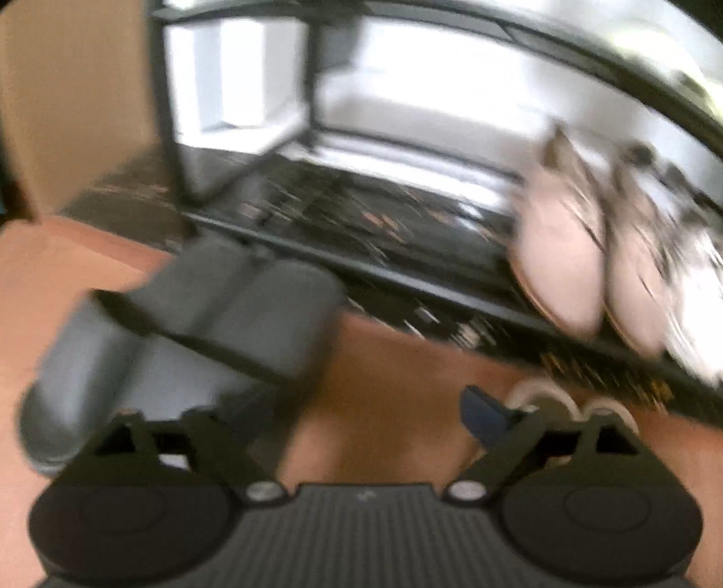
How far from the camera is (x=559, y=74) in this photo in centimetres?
107.6

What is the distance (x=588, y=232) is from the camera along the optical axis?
0.836 ft

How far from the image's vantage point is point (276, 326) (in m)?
0.261

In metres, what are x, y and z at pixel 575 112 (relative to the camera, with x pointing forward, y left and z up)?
(1.160, -0.949, 0.823)

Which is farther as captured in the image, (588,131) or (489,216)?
(588,131)

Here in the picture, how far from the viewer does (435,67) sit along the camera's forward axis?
1278mm

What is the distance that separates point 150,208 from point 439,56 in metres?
1.401

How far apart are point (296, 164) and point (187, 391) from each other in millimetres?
435

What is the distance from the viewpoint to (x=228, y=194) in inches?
14.01

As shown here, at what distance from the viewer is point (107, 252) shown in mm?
344

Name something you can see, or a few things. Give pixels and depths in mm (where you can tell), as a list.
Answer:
- white patterned shoe (701, 308)
- black shoe rack (408, 280): 273 mm
- cardboard box (60, 108)
- wood floor (399, 378): 266 mm

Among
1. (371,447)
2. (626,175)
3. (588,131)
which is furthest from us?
(588,131)

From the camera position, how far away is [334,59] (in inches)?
45.92

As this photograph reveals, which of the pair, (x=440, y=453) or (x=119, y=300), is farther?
(x=119, y=300)

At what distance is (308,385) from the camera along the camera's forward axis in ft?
0.774

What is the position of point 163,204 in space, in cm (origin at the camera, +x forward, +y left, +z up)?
(42.2, 28.3, 13.0)

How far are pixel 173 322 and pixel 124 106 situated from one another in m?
0.524

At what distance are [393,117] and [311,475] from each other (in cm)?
80.4
